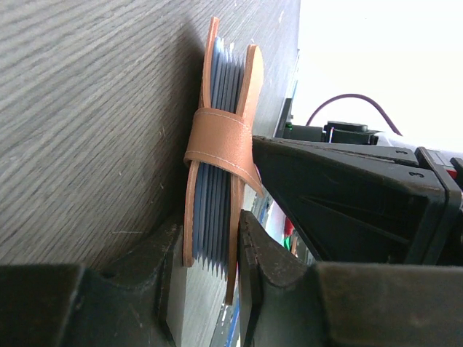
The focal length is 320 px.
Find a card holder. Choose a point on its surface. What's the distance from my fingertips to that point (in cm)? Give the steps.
Where the fingertips would meet: at (209, 214), depth ~ 14.9 cm
Card holder: at (218, 150), depth ~ 12.2 cm
Ahead = object depth - fingertip depth = 12.2 - 14.9 = -2.7 cm
Right of the fingertips ~ 0.4 cm
Down from the fingertips ~ -2.8 cm
Straight-line distance = sqrt(ahead**2 + right**2 + down**2) = sqrt((-2.7)**2 + 0.4**2 + (-2.8)**2) = 3.9 cm
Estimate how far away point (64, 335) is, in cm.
3.3
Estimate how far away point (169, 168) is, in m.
0.140
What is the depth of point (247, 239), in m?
0.101
